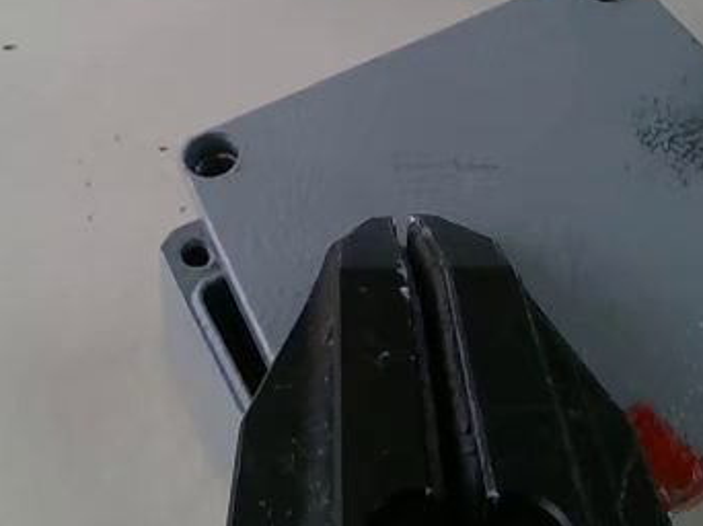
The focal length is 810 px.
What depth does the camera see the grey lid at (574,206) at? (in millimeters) 112 millimeters
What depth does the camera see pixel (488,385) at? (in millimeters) 67 millimeters
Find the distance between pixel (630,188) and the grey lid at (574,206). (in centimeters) 0.9 centimeters
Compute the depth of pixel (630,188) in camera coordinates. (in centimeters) 11.3 centimeters
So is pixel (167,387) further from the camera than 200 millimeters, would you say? no
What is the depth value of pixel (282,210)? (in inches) 4.4 inches
